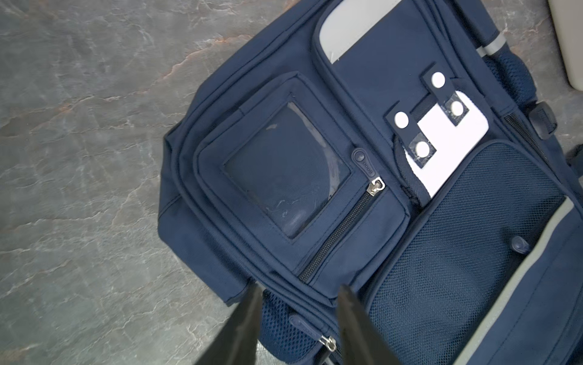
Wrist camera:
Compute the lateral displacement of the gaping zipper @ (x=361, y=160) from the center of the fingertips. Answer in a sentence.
Centering the tool tip on the gaping zipper @ (x=361, y=160) calls for a sideways translation of 5.8 cm right.

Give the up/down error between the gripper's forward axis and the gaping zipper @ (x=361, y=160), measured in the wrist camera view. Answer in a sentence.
The gripper's vertical error to the gaping zipper @ (x=361, y=160), expressed in its own frame, is 2.4 cm up.

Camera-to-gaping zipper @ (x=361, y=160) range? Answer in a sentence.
From the lens, the gaping zipper @ (x=361, y=160) is about 17.4 cm away.

